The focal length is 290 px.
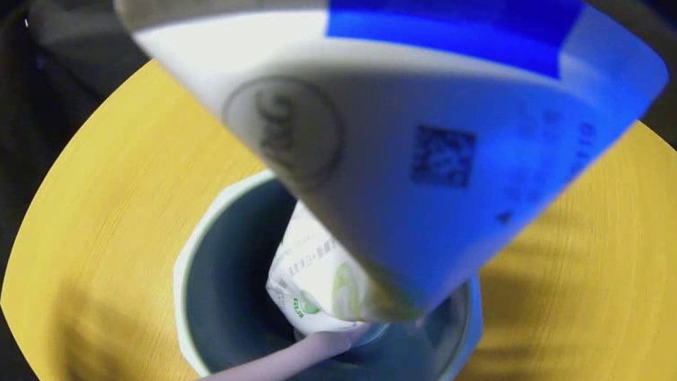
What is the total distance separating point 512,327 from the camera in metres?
0.160

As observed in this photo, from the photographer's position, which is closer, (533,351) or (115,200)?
(533,351)

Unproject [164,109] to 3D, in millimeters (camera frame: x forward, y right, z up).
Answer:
(336, -240, 142)

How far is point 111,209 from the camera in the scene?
26.0 centimetres

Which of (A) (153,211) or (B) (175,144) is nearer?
(A) (153,211)

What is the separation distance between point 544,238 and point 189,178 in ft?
1.083

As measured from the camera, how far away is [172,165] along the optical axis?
0.897ft

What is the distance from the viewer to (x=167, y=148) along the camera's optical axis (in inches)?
11.41

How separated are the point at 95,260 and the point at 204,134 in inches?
8.18

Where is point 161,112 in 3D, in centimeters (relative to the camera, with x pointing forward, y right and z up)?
(33.3, -24.2, 13.6)

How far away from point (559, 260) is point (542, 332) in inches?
2.70

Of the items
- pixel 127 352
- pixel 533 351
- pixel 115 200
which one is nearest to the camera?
pixel 533 351

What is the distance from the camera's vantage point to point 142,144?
1.004 ft

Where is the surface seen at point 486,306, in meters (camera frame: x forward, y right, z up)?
(0.170, 0.109, -0.090)

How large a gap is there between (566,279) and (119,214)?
448 mm

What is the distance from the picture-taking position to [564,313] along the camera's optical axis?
0.157 metres

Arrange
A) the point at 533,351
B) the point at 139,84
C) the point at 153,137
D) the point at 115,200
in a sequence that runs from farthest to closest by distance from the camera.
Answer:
the point at 139,84 → the point at 153,137 → the point at 115,200 → the point at 533,351

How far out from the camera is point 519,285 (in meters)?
0.175

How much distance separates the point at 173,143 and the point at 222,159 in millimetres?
89

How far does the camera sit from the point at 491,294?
0.572ft

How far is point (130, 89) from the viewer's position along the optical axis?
0.406 meters

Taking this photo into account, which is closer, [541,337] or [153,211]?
[541,337]

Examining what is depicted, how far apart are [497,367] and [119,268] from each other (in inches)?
14.08
